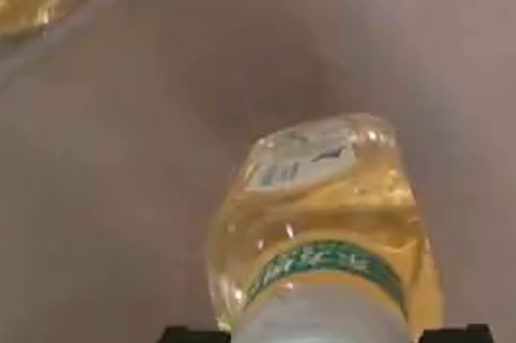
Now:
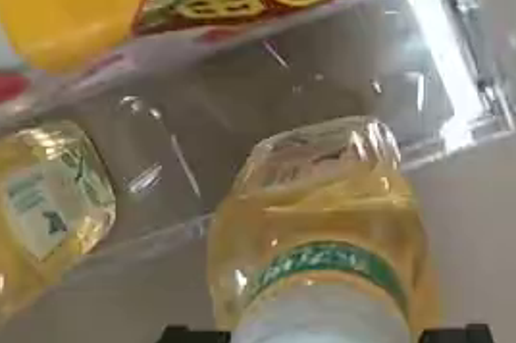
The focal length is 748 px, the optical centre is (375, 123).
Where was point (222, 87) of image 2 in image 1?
out of view
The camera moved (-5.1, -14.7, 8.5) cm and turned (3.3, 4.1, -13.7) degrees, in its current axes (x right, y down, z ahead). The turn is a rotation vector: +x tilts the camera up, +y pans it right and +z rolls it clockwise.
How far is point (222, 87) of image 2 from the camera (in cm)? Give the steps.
Same point in image 1: out of view, so can't triangulate
Depth by eye ≈ 33.8 cm
